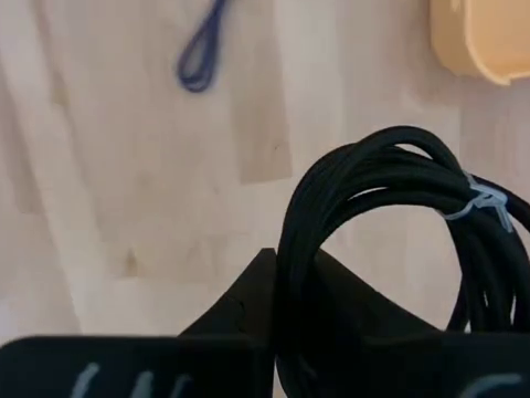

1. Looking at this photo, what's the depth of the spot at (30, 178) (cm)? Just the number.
31.6
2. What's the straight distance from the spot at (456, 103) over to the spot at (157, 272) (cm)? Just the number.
30.1
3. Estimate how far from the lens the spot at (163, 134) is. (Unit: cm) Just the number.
30.6
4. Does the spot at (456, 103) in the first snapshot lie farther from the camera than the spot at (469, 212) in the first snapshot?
Yes
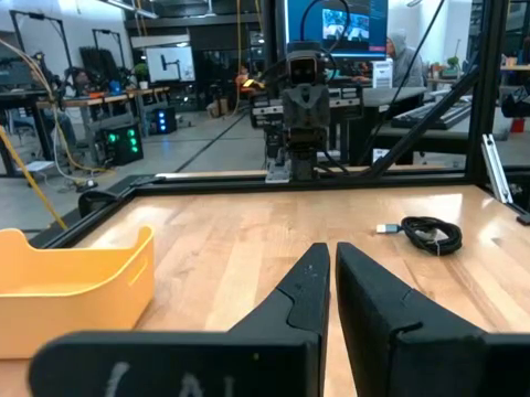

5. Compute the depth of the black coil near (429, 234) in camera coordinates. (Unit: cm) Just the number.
48.6
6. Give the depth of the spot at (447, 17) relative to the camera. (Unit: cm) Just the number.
458.4
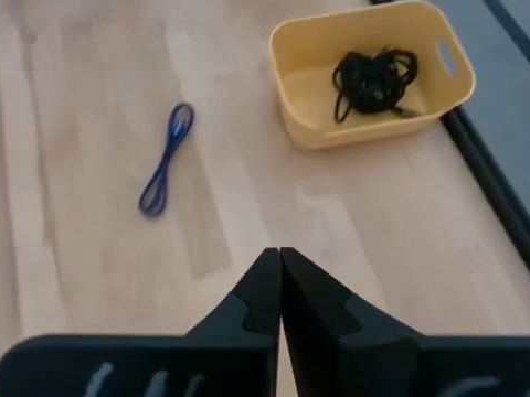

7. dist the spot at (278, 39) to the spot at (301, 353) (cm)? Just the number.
39.8
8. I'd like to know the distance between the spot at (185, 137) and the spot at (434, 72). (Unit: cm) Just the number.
31.1
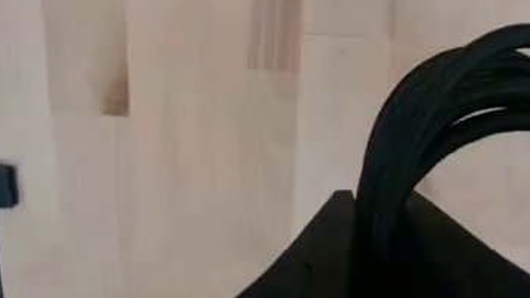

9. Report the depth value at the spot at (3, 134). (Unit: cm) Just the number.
30.1
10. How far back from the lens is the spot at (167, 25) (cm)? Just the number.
26.1
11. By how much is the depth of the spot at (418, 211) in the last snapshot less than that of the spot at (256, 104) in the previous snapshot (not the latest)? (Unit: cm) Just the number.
37.4
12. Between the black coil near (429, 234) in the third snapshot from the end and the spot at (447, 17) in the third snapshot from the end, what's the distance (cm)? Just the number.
527.8
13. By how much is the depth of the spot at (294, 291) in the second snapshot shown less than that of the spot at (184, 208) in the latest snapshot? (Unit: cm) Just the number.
21.8
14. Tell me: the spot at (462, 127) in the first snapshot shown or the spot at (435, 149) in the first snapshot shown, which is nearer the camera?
spot at (435, 149) in the first snapshot shown
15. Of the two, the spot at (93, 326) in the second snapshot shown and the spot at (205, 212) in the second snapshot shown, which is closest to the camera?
spot at (93, 326) in the second snapshot shown
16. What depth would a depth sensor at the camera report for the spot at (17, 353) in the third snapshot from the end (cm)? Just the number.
33.0
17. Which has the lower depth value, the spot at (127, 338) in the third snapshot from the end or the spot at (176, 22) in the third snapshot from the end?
spot at (127, 338) in the third snapshot from the end
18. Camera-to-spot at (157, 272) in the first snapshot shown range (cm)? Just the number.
33.8
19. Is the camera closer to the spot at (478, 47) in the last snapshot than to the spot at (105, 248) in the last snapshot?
Yes
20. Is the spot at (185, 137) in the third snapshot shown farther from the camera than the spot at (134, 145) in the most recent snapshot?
Yes
